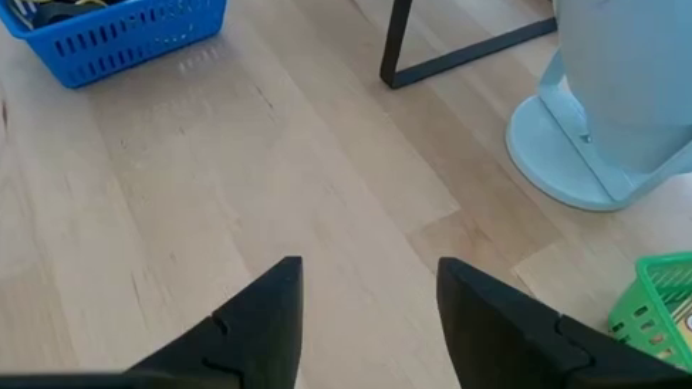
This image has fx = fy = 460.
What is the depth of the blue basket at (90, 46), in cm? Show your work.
Actual size ≈ 14.2 cm
Edges: (0, 17), (222, 17)
Size in the image = 222 − 0 = 222 px
Distance from the camera = focal length × actual size / size in the image = 460 × 14.2 / 222 = 29.4 cm
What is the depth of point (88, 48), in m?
0.302
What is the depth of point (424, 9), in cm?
42.2
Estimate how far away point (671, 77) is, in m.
0.214
